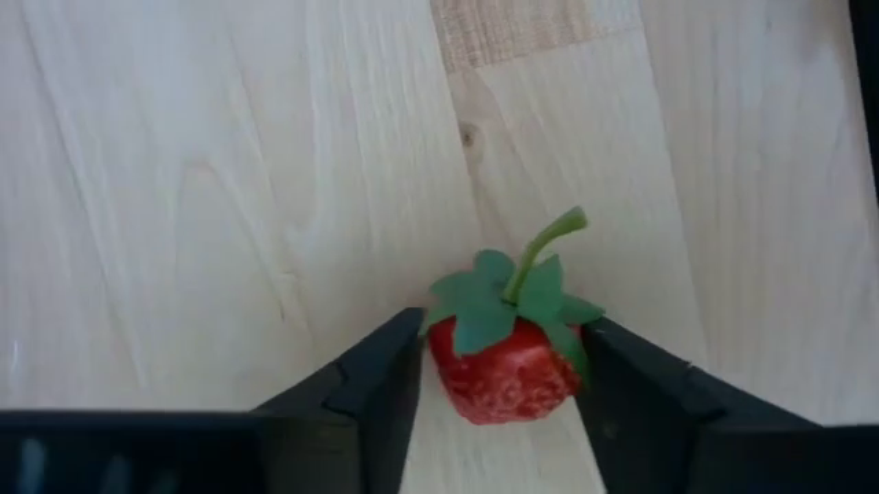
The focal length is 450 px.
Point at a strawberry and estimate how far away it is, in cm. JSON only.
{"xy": [501, 323], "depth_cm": 8.8}
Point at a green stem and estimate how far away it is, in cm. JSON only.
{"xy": [572, 221], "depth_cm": 10.1}
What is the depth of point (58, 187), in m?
0.10
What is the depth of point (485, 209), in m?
0.10
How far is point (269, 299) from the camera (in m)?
0.10
